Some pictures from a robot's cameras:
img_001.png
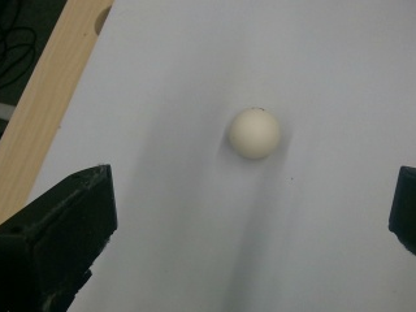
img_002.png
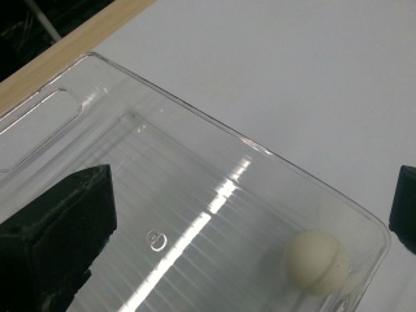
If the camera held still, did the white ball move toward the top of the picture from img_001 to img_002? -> No
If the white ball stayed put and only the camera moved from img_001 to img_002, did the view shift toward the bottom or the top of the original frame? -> The top
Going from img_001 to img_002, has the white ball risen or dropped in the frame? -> Dropped
